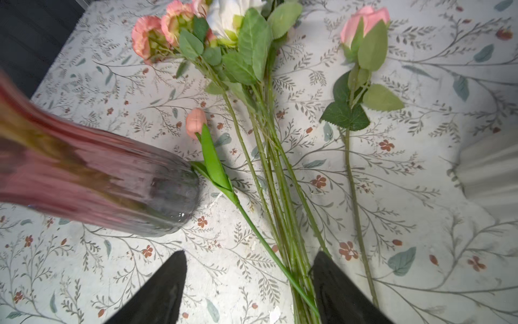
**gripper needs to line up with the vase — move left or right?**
left

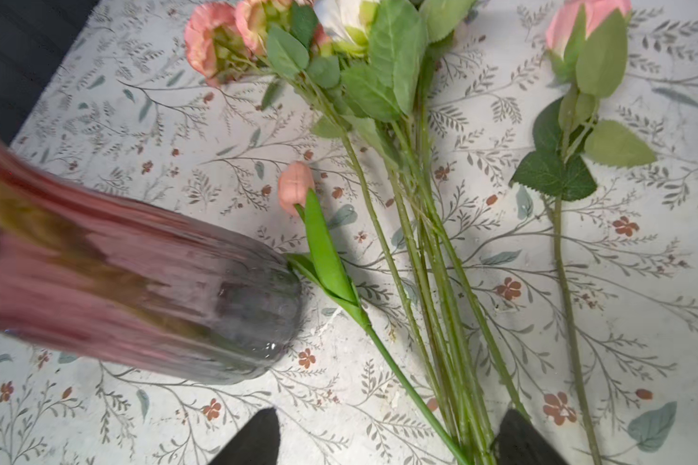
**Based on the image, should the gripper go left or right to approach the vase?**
left

